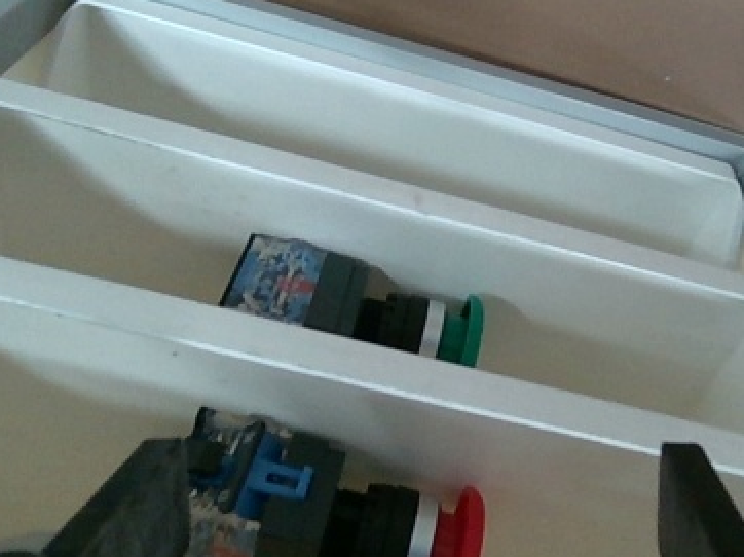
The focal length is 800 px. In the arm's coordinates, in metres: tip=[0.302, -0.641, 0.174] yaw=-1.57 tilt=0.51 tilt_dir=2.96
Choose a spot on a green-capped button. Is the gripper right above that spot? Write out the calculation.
Green-capped button: at (366, 301)
Going straight down, the gripper lands at: (441, 388)
Gap right in the image: about -0.031 m
Gap up in the image: about -0.024 m (as if seen from straight overhead; perspective puts the point's pixel above the landing spot)
Image right, in the arm's axes = (cos(yaw), sin(yaw)) = (cos(-1.57), sin(-1.57)) = (0.001, -1.000)
Image up, in the arm's axes = (-sin(yaw), cos(yaw)) = (1.000, 0.001)
Move = gap right * image right + gap up * image up = -0.031 * (0.001, -1.000) + (-0.024) * (1.000, 0.001) = (-0.024, 0.031) m
Goal = tip + move = (0.302, -0.641) + (-0.024, 0.031) = (0.278, -0.610) m
Distance to move = sqrt((-0.024)^2 + 0.031^2) = 0.039 m
Lined up (within 0.02 m)? 0.039 >= 0.02, so no
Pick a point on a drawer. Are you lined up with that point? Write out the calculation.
Drawer: at (430, 278)
Going straight down, the gripper lands at: (441, 388)
Gap right in the image: about -0.013 m
Gap up in the image: about -0.023 m (as if seen from straight overhead; perspective puts the point's pixel above the landing spot)
Image right, in the arm's axes = (cos(yaw), sin(yaw)) = (cos(-1.57), sin(-1.57)) = (0.001, -1.000)
Image up, in the arm's axes = (-sin(yaw), cos(yaw)) = (1.000, 0.001)
Move = gap right * image right + gap up * image up = -0.013 * (0.001, -1.000) + (-0.023) * (1.000, 0.001) = (-0.023, 0.013) m
Goal = tip + move = (0.302, -0.641) + (-0.023, 0.013) = (0.279, -0.628) m
Distance to move = sqrt((-0.023)^2 + 0.013^2) = 0.026 m
Lined up (within 0.02 m)? 0.026 >= 0.02, so no
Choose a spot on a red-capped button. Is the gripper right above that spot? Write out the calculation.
Red-capped button: at (348, 531)
Going straight down, the gripper lands at: (441, 388)
Gap right in the image: about -0.023 m
Gap up in the image: about -0.037 m
Image right, in the arm's axes = (cos(yaw), sin(yaw)) = (cos(-1.57), sin(-1.57)) = (0.001, -1.000)
Image up, in the arm's axes = (-sin(yaw), cos(yaw)) = (1.000, 0.001)
Move = gap right * image right + gap up * image up = -0.023 * (0.001, -1.000) + (-0.037) * (1.000, 0.001) = (-0.037, 0.023) m
Goal = tip + move = (0.302, -0.641) + (-0.037, 0.023) = (0.265, -0.618) m
Distance to move = sqrt((-0.037)^2 + 0.023^2) = 0.044 m
Lined up (within 0.02 m)? 0.044 >= 0.02, so no
